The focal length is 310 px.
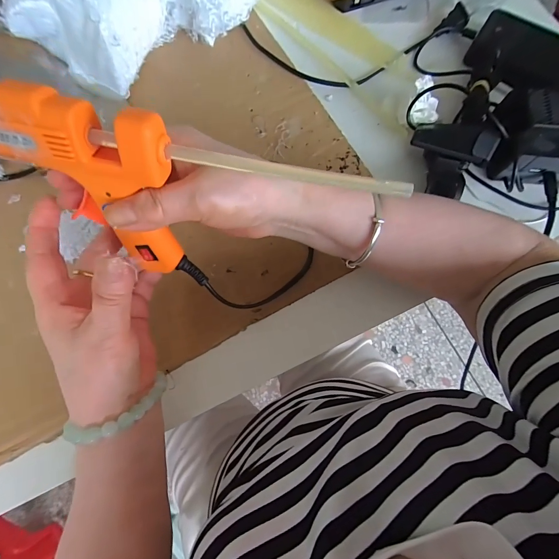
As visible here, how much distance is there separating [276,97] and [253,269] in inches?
8.19

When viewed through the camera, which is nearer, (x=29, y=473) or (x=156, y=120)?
(x=156, y=120)

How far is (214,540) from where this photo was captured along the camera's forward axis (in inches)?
7.39

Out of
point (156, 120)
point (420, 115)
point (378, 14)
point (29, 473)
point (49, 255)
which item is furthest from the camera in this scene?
point (378, 14)

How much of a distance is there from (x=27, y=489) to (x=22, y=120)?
0.295m

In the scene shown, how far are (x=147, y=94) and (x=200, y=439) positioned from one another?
44.0 cm

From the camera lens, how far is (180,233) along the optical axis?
30.5 cm

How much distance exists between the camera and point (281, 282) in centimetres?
30.2

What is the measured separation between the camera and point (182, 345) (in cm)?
29.1

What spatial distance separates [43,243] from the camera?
200mm

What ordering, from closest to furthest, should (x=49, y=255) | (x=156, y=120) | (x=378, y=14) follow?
(x=156, y=120) < (x=49, y=255) < (x=378, y=14)

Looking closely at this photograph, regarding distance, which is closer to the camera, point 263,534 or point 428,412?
point 263,534

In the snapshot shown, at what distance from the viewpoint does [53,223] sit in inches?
8.07

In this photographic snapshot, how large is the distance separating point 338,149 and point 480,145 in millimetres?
134

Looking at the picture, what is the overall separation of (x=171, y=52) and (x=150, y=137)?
31.0 centimetres

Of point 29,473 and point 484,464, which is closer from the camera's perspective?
point 484,464

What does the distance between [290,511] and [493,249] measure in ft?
0.736

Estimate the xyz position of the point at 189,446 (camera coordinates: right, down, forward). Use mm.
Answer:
(-125, 232, 436)

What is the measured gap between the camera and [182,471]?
42.9 centimetres

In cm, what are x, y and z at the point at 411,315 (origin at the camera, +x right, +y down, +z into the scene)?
(45.9, 12.6, 108.2)

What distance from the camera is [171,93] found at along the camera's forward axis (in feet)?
1.174

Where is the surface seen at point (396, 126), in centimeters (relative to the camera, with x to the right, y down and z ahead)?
(12.7, -16.7, 34.1)

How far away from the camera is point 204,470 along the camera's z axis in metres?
0.416
